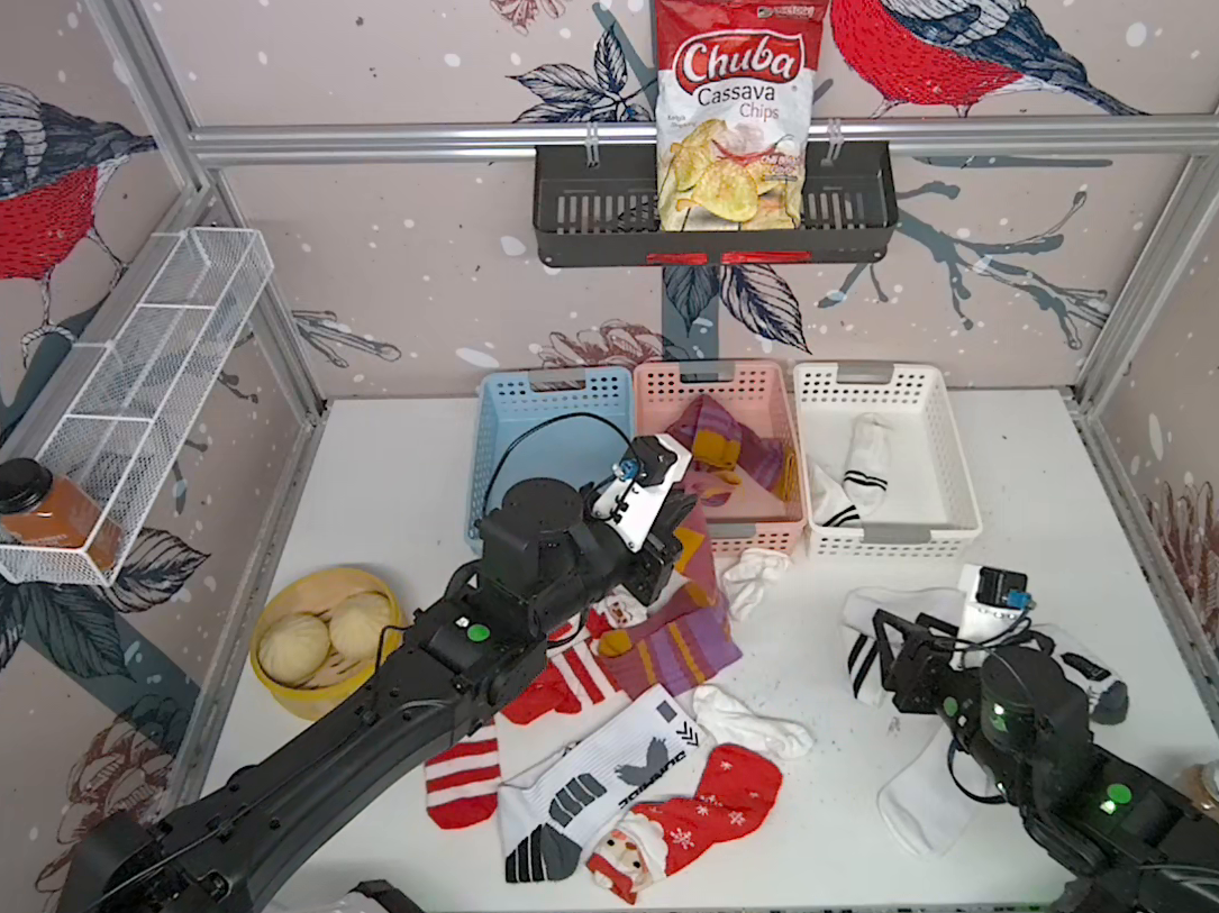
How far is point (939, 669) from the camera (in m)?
0.692
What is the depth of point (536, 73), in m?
0.930
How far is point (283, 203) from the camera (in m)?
1.035
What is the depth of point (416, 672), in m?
0.539
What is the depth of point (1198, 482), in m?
1.032
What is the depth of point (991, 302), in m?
1.181
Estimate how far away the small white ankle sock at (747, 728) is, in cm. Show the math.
Edges: (691, 704), (803, 751)
Real size ≈ 12.7 cm
Apparent size = sqrt((803 - 691)^2 + (751 - 704)^2) = 121 px
Focal length ≈ 820 px
Distance = focal length * real size / apparent size = 820 * 12.7 / 121 = 86.1 cm
